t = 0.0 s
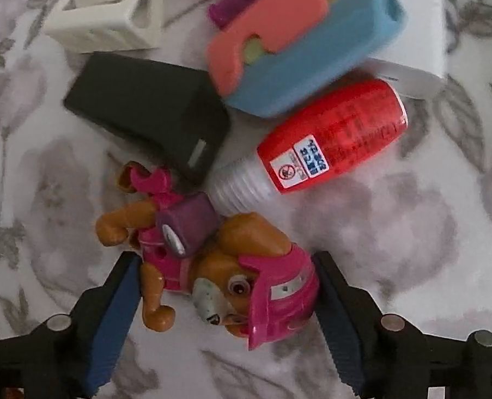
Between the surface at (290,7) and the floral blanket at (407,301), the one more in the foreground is the surface at (290,7).
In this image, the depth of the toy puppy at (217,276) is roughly 101 mm.
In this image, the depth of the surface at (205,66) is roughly 136 mm.
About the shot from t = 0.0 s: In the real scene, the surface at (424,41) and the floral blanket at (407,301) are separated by 97 mm, point to point.
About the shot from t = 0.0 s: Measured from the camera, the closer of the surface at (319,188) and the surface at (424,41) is the surface at (424,41).
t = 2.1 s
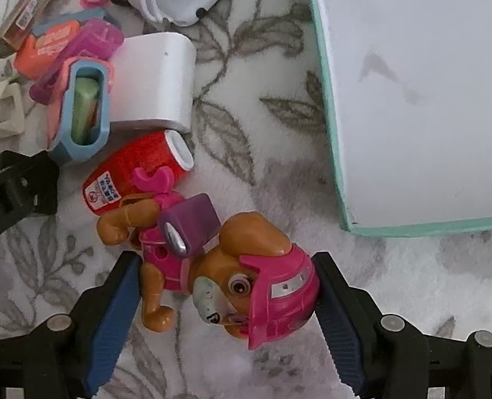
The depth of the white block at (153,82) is 132 mm.
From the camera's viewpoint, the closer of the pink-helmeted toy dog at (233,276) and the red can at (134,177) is the pink-helmeted toy dog.
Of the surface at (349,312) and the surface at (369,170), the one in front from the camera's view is the surface at (349,312).
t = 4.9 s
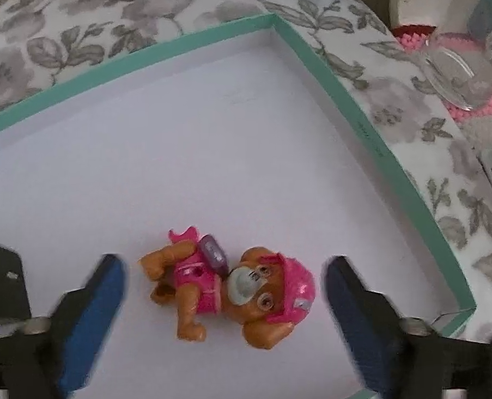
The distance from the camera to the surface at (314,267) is 177 mm.
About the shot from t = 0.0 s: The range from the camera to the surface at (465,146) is 115 mm.
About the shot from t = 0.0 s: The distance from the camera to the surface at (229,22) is 124 mm.
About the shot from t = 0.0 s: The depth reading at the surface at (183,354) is 135 mm.
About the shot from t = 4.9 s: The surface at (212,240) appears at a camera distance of 152 mm.
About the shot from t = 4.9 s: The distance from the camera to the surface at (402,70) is 240 mm.
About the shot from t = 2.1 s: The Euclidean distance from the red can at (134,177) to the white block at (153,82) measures 42 mm.
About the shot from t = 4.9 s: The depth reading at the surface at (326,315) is 168 mm.
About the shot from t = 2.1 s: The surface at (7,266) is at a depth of 180 mm.
